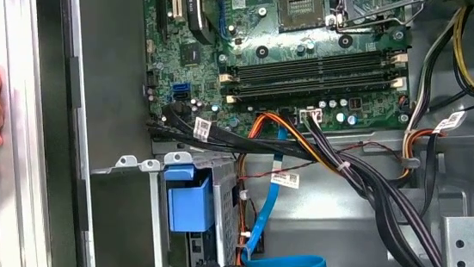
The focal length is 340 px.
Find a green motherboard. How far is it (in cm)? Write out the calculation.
Position in the image: (266, 52)
Edge pixels: (146, 36), (409, 36)
Size in the image = 409 - 146 = 263 px
Physical size ≈ 24.9 cm
Depth = focal length * physical size / size in the image = 340 * 24.9 / 263 = 32.2 cm
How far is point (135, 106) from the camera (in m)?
0.322
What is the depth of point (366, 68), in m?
0.298
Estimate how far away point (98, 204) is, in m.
0.262
